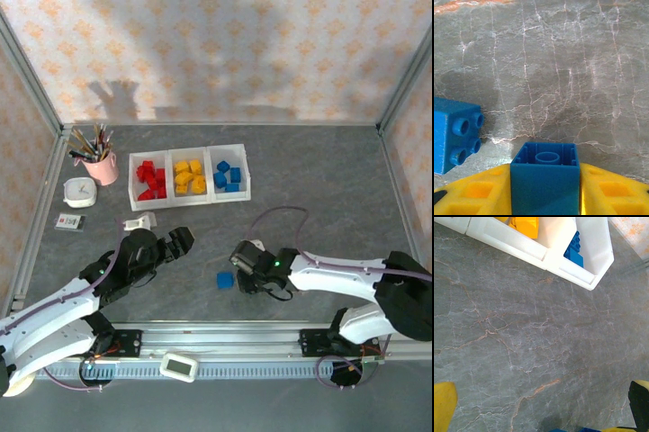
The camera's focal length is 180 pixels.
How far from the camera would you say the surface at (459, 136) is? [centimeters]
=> about 9 cm
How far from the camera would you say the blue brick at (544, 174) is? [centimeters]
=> about 8 cm
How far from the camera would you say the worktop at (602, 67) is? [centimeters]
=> about 10 cm
